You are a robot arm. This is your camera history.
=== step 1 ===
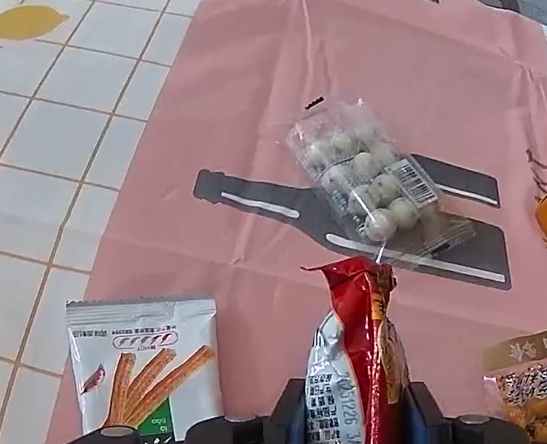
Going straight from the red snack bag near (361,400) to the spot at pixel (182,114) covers 0.21 meters.
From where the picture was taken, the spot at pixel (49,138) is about 0.27 meters away.
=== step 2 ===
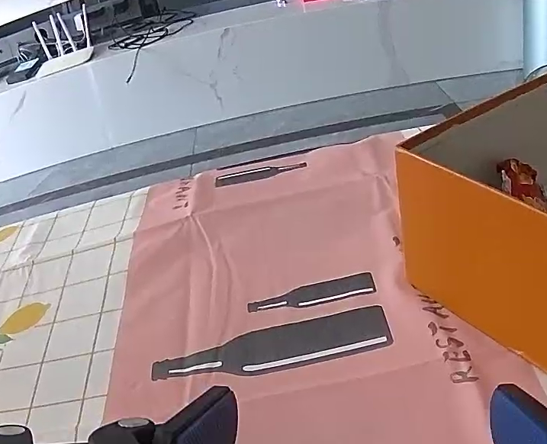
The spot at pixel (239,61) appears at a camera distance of 1.67 meters.
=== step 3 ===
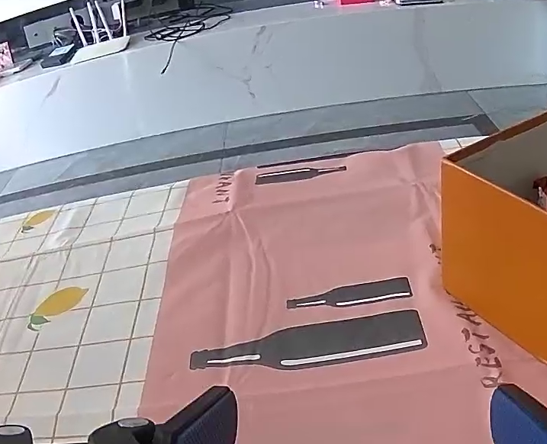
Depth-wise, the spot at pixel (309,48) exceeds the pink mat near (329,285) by 1.22 meters.
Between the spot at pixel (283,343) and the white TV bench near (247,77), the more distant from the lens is the white TV bench near (247,77).
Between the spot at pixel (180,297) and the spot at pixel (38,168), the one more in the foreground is the spot at pixel (180,297).
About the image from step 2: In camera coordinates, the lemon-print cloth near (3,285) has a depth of 0.53 meters.
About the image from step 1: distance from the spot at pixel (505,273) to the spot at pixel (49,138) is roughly 0.25 meters
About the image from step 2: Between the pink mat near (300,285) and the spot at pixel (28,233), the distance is 0.35 meters.
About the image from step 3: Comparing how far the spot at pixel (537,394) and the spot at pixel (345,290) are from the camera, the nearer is the spot at pixel (537,394).
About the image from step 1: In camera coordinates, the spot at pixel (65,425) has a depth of 0.20 meters.
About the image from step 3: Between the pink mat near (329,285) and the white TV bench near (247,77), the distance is 1.36 meters.
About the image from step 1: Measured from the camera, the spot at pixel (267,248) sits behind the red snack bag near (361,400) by 0.14 meters.
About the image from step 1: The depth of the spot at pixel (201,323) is 0.23 meters.
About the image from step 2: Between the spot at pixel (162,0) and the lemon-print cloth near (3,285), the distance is 1.53 meters.
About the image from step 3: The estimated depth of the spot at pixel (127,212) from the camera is 0.61 meters.
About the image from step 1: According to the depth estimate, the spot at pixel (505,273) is 0.28 meters from the camera.
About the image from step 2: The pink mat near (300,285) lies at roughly 0.43 meters from the camera.
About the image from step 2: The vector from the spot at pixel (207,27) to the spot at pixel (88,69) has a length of 0.38 meters.
